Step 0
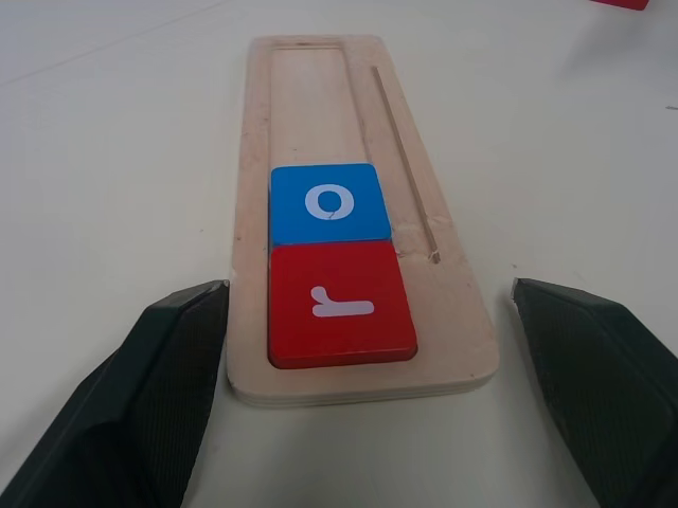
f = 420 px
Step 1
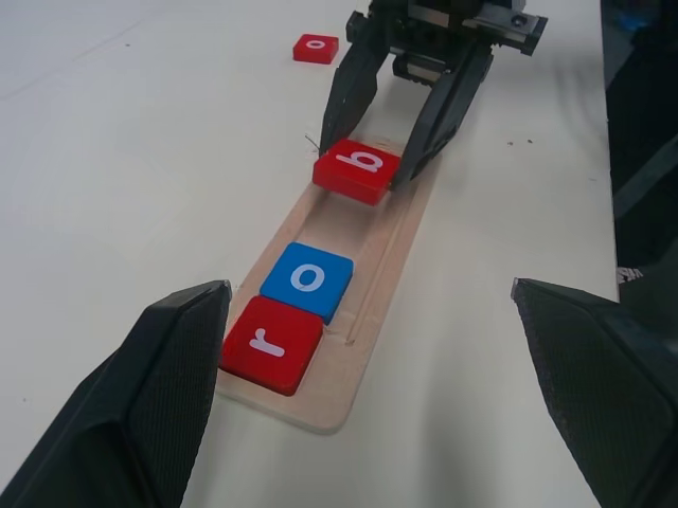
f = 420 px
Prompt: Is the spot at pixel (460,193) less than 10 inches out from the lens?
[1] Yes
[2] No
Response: 1

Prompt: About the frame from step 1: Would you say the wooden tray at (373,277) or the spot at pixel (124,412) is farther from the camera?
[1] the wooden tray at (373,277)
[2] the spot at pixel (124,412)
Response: 1

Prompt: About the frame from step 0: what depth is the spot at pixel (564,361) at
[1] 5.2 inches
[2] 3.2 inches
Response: 2

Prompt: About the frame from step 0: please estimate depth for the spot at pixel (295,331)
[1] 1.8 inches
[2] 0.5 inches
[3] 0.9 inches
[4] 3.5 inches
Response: 4

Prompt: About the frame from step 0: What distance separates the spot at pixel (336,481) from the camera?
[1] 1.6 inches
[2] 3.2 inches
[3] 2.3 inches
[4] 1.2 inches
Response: 2

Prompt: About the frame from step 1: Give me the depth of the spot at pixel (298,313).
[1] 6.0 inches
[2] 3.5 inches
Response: 1

